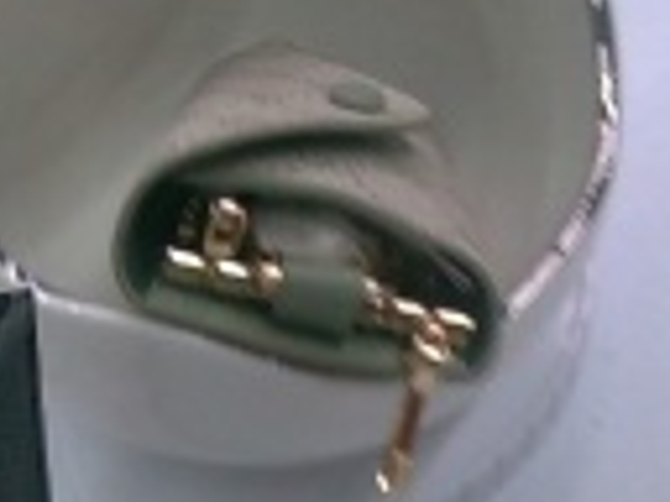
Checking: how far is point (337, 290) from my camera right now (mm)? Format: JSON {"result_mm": 173}
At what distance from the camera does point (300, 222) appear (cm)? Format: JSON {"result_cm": 17.9}
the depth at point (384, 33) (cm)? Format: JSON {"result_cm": 24.4}
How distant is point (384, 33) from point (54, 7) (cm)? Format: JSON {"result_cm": 7.1}
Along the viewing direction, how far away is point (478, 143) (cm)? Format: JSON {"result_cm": 23.5}
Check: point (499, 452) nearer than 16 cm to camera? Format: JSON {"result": false}
